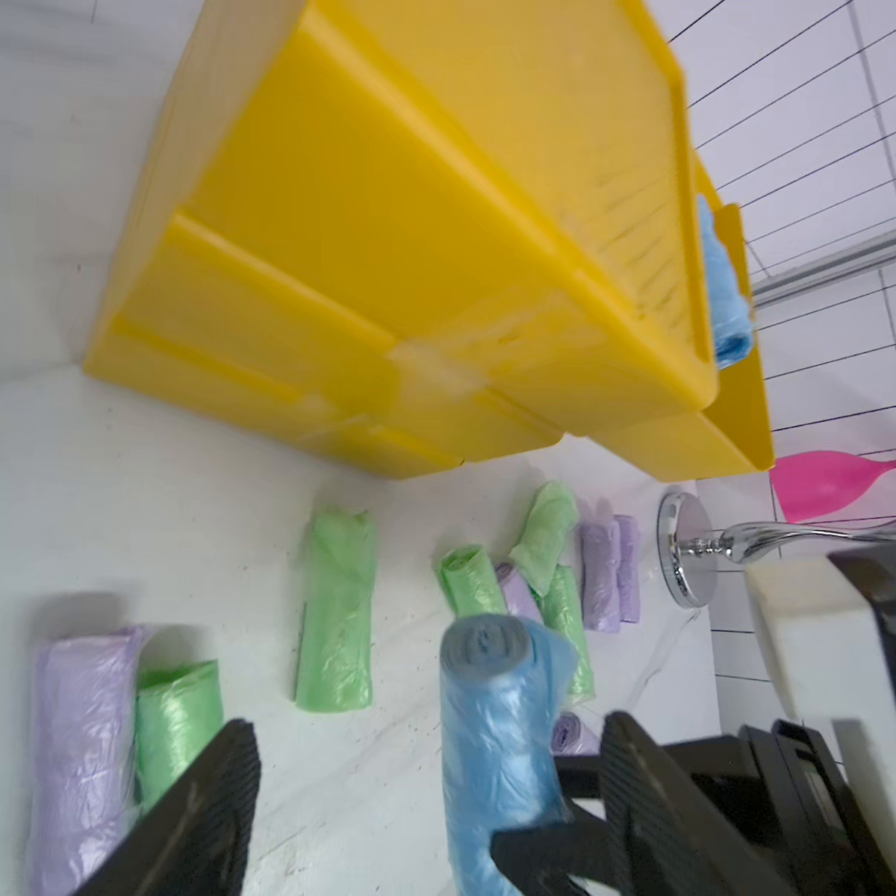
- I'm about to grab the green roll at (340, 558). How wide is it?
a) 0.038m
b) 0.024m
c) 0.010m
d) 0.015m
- a
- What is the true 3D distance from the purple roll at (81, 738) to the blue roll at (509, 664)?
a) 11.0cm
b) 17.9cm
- b
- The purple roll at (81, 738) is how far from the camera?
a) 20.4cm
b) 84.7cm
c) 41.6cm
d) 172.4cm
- a
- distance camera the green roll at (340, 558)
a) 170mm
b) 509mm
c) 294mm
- c
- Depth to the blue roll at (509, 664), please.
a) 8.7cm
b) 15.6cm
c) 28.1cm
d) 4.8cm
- b
